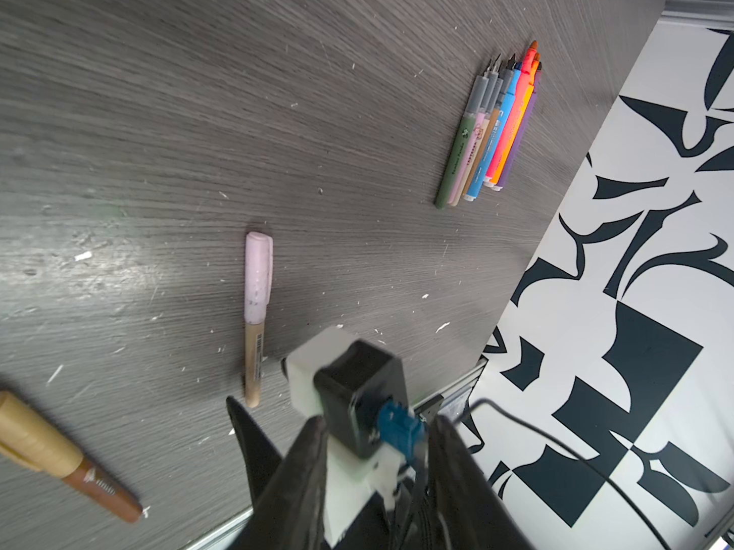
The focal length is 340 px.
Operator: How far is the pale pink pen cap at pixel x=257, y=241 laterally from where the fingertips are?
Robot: It's 66 millimetres left.
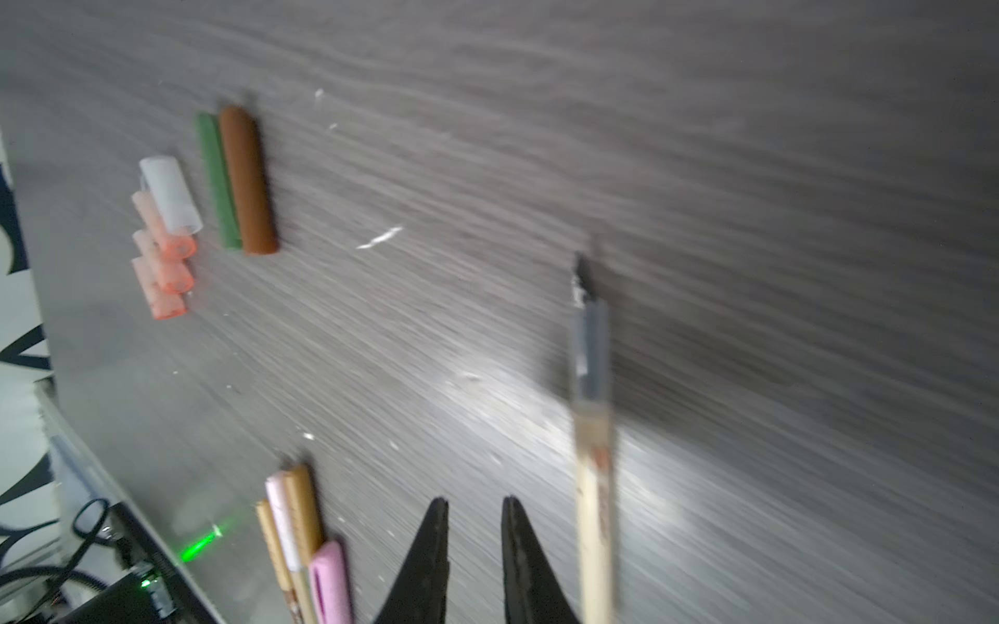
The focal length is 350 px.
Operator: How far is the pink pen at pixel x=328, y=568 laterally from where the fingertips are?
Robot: It's 85 millimetres left.
